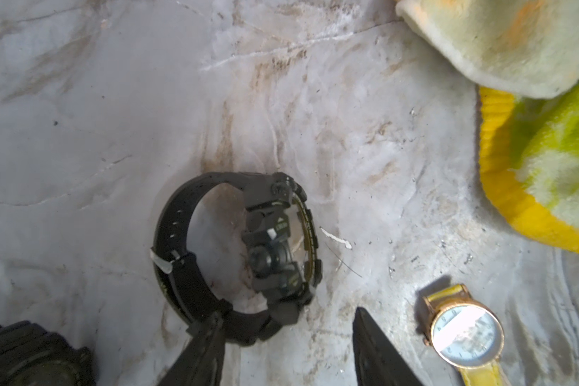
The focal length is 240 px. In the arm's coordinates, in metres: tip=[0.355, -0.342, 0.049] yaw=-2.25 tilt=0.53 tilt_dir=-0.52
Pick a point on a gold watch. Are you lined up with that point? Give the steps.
Gold watch: at (466, 336)
Spot straight below the gripper: (283, 322)
Error right in the picture ≈ 0.083 m
Error up in the picture ≈ -0.013 m
Picture right, in the arm's axes = (cos(yaw), sin(yaw)) = (cos(-2.25), sin(-2.25)) = (-0.628, -0.778)
Picture up, in the arm's axes = (-sin(yaw), cos(yaw)) = (0.778, -0.628)
Move = error right × picture right + error up × picture up = 0.083 × (-0.628, -0.778) + (-0.013) × (0.778, -0.628) = (-0.062, -0.056) m
Goal = tip + move = (0.355, -0.342) + (-0.062, -0.056) = (0.293, -0.398) m
Distance to move = √((-0.062)² + (-0.056)²) = 0.084 m
Lined up (within 0.02 m)? 0.084 ≥ 0.02, so no
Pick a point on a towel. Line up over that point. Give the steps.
Towel: at (534, 42)
Spot straight below the gripper: (283, 322)
Error right in the picture ≈ 0.092 m
Error up in the picture ≈ 0.099 m
Picture right, in the arm's axes = (cos(yaw), sin(yaw)) = (cos(-2.25), sin(-2.25)) = (-0.628, -0.778)
Picture up, in the arm's axes = (-sin(yaw), cos(yaw)) = (0.778, -0.628)
Move = error right × picture right + error up × picture up = 0.092 × (-0.628, -0.778) + 0.099 × (0.778, -0.628) = (0.019, -0.134) m
Goal = tip + move = (0.355, -0.342) + (0.019, -0.134) = (0.374, -0.476) m
Distance to move = √(0.019² + (-0.134)²) = 0.135 m
Lined up before the move (within 0.02 m)? 0.135 ≥ 0.02, so no
